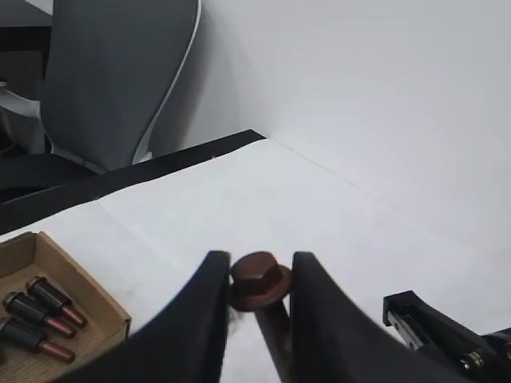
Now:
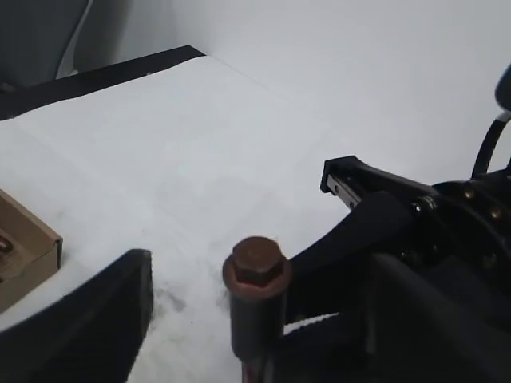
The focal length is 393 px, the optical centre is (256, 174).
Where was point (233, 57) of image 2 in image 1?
[291, 140]
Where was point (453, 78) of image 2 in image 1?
out of view
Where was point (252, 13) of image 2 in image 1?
[310, 102]
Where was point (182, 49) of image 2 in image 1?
[244, 133]
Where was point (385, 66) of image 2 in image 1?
[443, 150]
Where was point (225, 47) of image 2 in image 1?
[284, 131]
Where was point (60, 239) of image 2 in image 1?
[129, 319]
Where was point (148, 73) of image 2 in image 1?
[213, 157]
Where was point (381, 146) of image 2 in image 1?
[444, 229]
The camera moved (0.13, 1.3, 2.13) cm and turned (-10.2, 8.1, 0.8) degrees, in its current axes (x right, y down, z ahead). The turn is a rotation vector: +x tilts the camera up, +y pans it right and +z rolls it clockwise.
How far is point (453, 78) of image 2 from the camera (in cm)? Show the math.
In image 1: out of view, so can't triangulate
Estimated depth ≈ 55.7 cm
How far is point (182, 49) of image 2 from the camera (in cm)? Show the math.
In image 1: (244, 133)
Lens distortion: small
Without the rotation = (244, 133) rotated by (10.2, -8.1, -0.8) degrees = (185, 59)
Shift in y = 59 − 49 = 10 px
Pixels from centre = 59 − 174 = -115 px
Depth = (focal length × move down − pixels from centre × move ahead) ÷ shift = (393 × 1.3 − (-115) × 2.13) ÷ 10 = (510.9 − (-244.95)) ÷ 10 = 755.85 ÷ 10 = 75.6 cm
